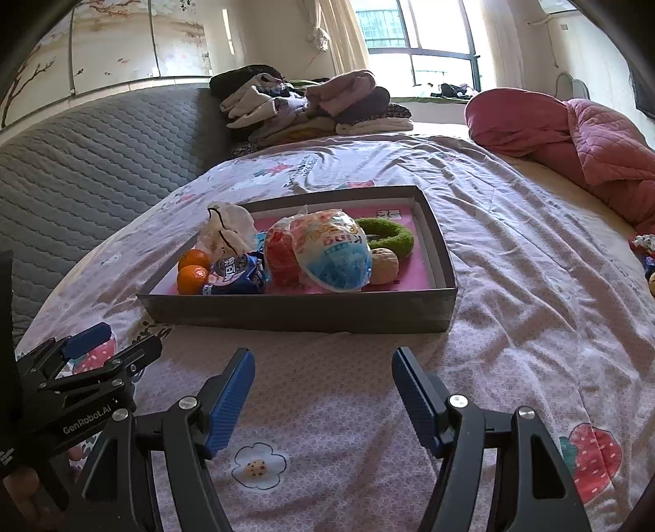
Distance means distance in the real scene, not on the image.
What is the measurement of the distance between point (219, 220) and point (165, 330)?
135mm

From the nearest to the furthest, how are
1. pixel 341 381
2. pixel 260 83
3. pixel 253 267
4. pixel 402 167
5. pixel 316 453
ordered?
pixel 316 453 → pixel 341 381 → pixel 253 267 → pixel 402 167 → pixel 260 83

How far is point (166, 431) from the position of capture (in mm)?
56

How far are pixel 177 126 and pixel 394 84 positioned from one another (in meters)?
2.81

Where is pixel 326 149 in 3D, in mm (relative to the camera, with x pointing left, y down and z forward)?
(-6, -420, 688)

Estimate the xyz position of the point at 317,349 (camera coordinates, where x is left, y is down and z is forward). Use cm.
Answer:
(0.5, 4.3, 16.7)

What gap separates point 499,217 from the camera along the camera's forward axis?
0.870 ft

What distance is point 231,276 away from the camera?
208mm

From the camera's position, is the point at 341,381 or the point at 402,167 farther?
the point at 402,167

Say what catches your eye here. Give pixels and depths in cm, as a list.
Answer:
- box [287, 315]: 17.9 cm

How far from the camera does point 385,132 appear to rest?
3.342ft

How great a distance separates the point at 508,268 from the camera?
0.625 feet

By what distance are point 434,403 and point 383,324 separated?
0.318 ft

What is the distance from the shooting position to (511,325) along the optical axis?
148mm

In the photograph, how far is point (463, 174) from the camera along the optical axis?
0.40m

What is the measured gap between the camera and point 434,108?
2022mm

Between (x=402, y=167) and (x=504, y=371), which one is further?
(x=402, y=167)

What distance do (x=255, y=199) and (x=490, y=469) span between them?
0.51 m
